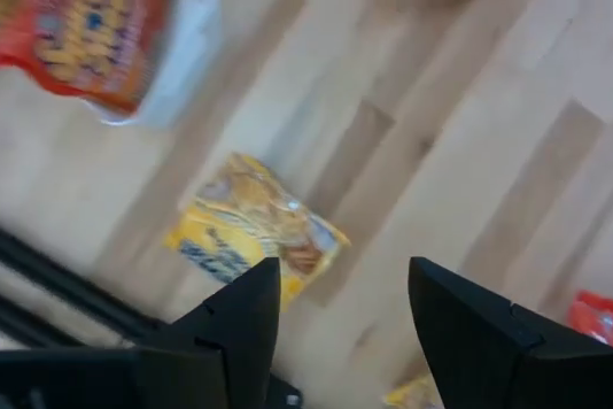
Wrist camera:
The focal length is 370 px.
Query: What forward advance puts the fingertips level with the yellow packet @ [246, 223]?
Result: roughly 202mm
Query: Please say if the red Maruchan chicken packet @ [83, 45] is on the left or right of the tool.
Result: left
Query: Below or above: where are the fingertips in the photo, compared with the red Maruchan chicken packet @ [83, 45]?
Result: below
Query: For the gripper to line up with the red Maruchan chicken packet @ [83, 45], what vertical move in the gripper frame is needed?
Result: up by 77mm
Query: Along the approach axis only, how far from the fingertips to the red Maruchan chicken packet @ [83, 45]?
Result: roughly 195mm
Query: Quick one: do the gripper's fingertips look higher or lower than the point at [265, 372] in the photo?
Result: higher
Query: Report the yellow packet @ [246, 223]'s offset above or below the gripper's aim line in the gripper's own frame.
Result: down by 65mm
